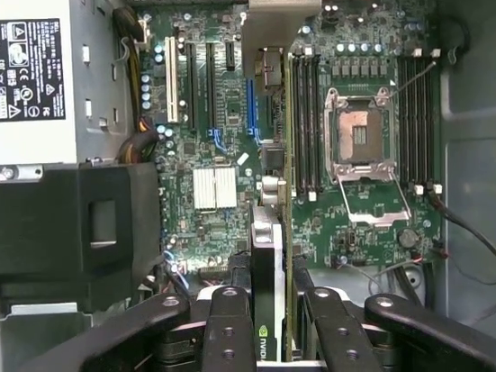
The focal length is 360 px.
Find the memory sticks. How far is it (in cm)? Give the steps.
Pixel: (303, 120)
Edges: (306, 57), (308, 191)
Size in the image = √((308 - 306)² + (191 - 57)²) = 134 px
Physical size ≈ 14.1 cm
Depth = focal length × physical size / size in the image = 360 × 14.1 / 134 = 37.9 cm
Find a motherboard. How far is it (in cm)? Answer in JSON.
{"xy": [222, 147], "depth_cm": 37.5}
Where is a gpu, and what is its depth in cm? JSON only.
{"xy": [267, 268], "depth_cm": 12.9}
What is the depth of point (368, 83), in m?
0.381
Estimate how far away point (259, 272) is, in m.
0.129
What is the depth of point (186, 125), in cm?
37.3
